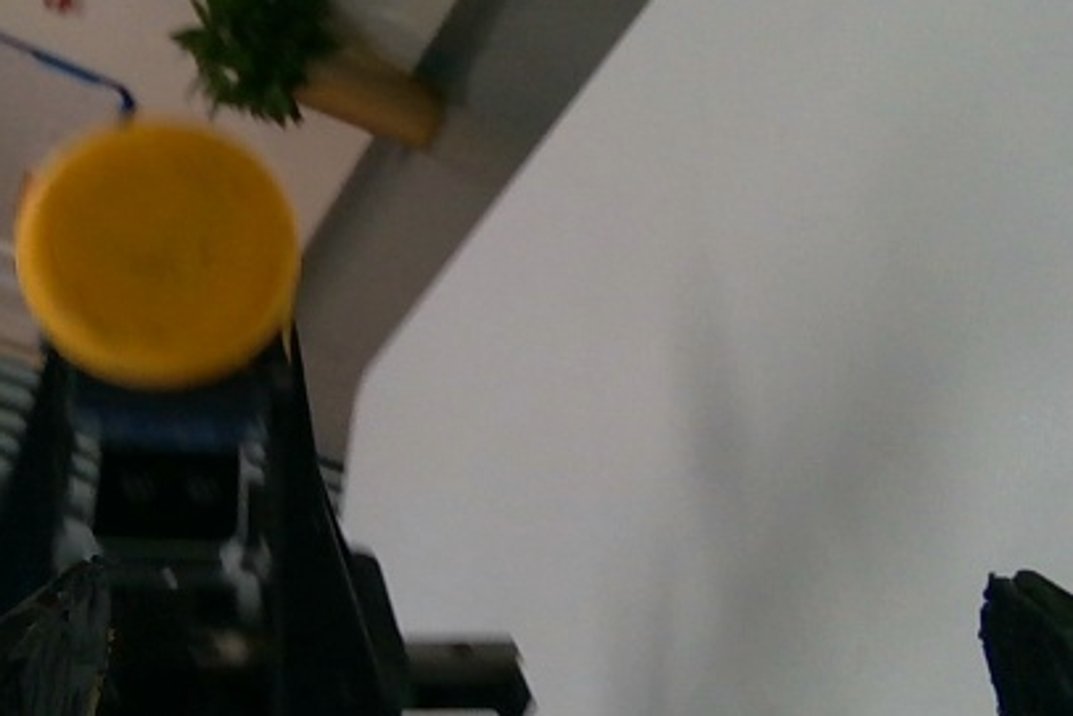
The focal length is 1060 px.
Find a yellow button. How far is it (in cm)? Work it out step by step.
Pixel: (157, 239)
Opposite edges: (17, 253), (297, 253)
Apparent size = 297 − 17 = 280 px
Physical size ≈ 3.5 cm
Distance = focal length × physical size ÷ apparent size = 1060 × 3.5 ÷ 280 = 13.2 cm
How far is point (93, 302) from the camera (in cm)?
13.1
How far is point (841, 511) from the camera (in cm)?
33.8
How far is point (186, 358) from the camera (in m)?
0.13
